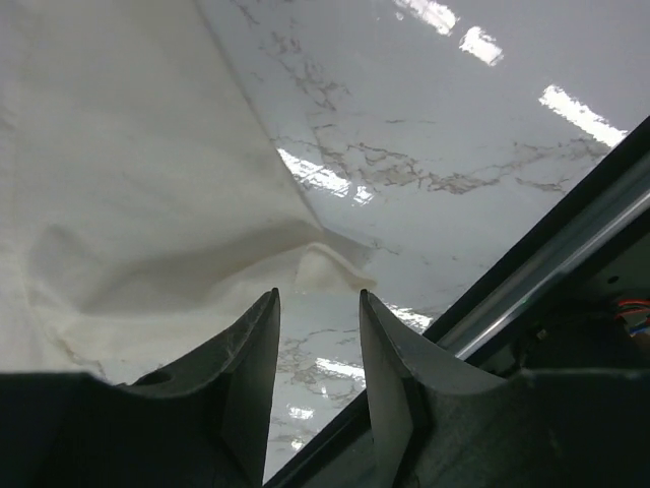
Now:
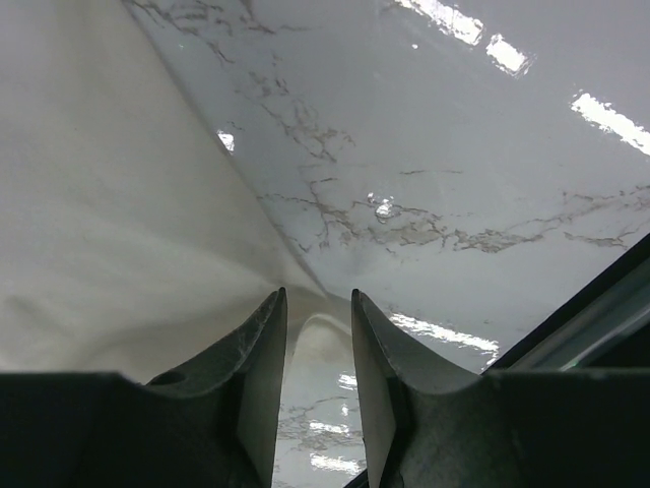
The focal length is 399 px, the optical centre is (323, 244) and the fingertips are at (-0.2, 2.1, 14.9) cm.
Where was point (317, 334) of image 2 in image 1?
[314, 262]
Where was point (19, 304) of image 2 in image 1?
[60, 232]
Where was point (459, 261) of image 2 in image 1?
[432, 201]
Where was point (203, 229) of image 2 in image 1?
[223, 166]
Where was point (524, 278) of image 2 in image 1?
[484, 217]
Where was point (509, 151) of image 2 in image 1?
[473, 107]
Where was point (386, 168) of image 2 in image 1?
[375, 117]
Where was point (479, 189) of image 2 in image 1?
[449, 138]
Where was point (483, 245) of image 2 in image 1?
[452, 187]
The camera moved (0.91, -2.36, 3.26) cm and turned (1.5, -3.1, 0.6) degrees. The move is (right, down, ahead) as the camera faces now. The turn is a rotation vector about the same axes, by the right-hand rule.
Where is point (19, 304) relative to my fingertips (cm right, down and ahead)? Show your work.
Match in image 1: (60, 232)
Lens distortion: small
Corrected for the turn = (60, 232) rotated by (-1.5, 3.1, -0.6) degrees = (90, 245)
Parallax in x = 90 - 19 = 71 px
Pixels from centre = 90 - 323 = -233 px
Depth = (focal length * move right - pixels from centre * move ahead) / parallax = (399 * 0.91 - (-233) * 3.26) / 71 = (363.09 - (-759.58)) / 71 = 1122.67 / 71 = 15.8 cm
Right of the camera ~ -12.2 cm
Down from the camera ~ 2.4 cm
Offset = (right, down, depth) - fingertips = (-12.2, 2.4, 15.8) - (-0.2, 2.1, 14.9) = (-12.0, 0.3, 0.9) cm
Between the fingers? no
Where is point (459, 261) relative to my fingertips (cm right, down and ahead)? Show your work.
Match in image 1: (432, 201)
Lens distortion: small
Corrected for the turn = (432, 201) rotated by (-1.5, 3.1, -0.6) degrees = (455, 210)
Parallax in y = 210 - 261 = -51 px
Pixels from centre = 210 - 244 = -34 px
Depth = (focal length * move down - pixels from centre * move ahead) / parallax = (399 * (-2.36) - (-34) * 3.26) / (-51) = (-941.64 - (-110.84)) / (-51) = -830.8 / (-51) = 16.3 cm
Right of the camera = (x - centre x) * depth / focal length = (459 - 323) * 16.3 / 399 = 5.6 cm
Down from the camera = (y - centre y) * depth / focal length = (261 - 244) * 16.3 / 399 = 0.7 cm
Offset = (right, down, depth) - fingertips = (5.6, 0.7, 16.3) - (-0.2, 2.1, 14.9) = (5.8, -1.4, 1.4) cm
Between the fingers? no
